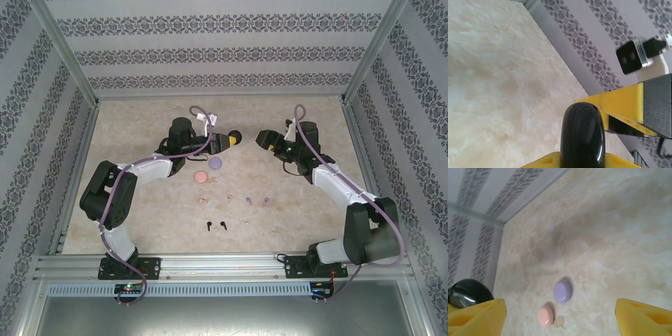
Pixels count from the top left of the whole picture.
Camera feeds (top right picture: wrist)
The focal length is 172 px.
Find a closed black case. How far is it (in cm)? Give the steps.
Location: (582, 151)
Edges: (560, 150), (605, 150)
Size in pixels = 605 - 560 = 45 px
Real size ≈ 1.9 cm
Distance from the camera = focal length · real size / size in pixels = 172 · 1.9 / 45 = 7.3 cm
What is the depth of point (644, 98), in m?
0.145
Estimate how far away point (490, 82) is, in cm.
31.9
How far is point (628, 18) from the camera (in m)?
0.567
